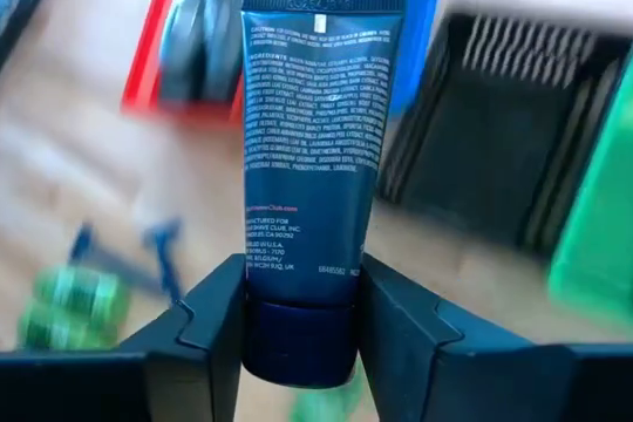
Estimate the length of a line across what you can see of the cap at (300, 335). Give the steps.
Actual span: about 1.9 cm
Edge pixels: (295, 385), (303, 307)
Span in pixels = sqrt((303 - 295)^2 + (385 - 307)^2) = 78 px
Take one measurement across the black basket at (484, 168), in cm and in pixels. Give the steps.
Actual span: about 14.5 cm
Edge pixels: (459, 228), (545, 23)
Span in pixels = sqrt((545 - 459)^2 + (228 - 23)^2) = 222 px
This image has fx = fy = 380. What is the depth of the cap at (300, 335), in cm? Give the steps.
Distance from the camera = focal length * actual span / span in pixels = 380 * 1.9 / 78 = 9.3 cm
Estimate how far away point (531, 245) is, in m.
0.26
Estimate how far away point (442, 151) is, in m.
0.29
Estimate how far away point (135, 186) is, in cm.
38.0
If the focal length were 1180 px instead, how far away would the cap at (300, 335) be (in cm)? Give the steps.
Distance from the camera = focal length * actual span / span in pixels = 1180 * 1.9 / 78 = 28.7 cm
